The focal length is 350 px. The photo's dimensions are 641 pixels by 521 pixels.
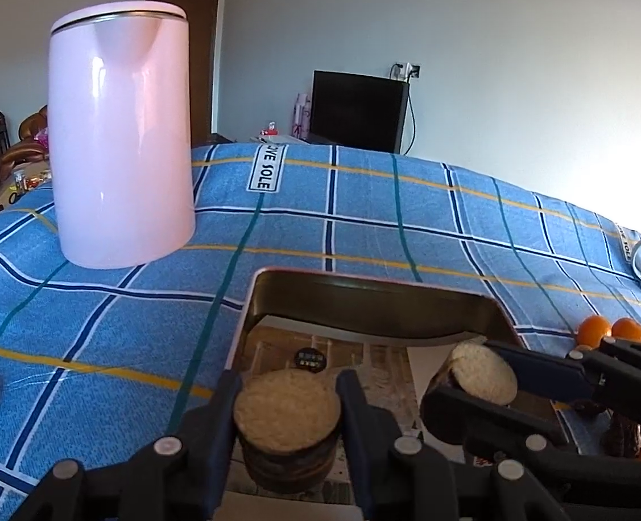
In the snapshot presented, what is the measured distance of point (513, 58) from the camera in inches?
44.15

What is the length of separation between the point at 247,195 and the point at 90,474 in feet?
1.13

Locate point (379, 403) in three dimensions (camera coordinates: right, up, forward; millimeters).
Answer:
(33, -76, 175)

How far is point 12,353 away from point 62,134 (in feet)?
0.54

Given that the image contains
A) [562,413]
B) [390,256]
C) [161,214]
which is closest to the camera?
[562,413]

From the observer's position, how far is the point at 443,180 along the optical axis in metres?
0.43

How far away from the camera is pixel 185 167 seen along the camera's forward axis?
0.29m

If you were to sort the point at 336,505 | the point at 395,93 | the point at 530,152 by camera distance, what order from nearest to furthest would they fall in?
1. the point at 336,505
2. the point at 530,152
3. the point at 395,93

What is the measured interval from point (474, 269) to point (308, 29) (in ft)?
8.46

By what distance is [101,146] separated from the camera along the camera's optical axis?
0.21m

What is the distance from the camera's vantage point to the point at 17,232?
236mm

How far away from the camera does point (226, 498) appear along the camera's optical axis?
11.5 cm

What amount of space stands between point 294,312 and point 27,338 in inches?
7.24

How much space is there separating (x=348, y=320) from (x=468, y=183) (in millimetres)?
322

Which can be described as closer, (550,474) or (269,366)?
(550,474)

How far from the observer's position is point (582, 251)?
41.7 cm

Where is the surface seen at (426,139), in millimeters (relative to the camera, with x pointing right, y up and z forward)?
(545, 618, 1637)

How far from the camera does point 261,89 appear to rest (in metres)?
2.99

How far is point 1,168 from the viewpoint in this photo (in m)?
2.01

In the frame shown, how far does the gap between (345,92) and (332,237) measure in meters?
1.73

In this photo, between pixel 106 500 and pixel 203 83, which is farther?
pixel 203 83

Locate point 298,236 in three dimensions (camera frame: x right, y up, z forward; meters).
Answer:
(-0.021, 0.024, 0.335)

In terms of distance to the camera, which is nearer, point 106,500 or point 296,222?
point 106,500
